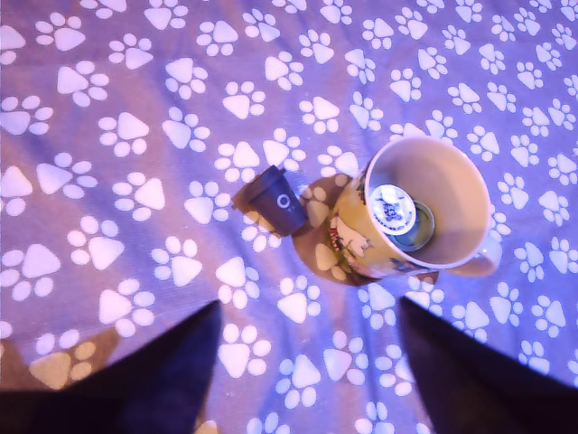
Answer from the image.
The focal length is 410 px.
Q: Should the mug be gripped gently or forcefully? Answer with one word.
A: Gently
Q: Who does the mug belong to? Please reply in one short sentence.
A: I can't tell from the photo who owns the mug.
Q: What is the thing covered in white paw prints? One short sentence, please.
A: It is a piece of cloth spread out under the other objects.
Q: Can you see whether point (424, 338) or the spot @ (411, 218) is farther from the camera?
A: spot @ (411, 218)
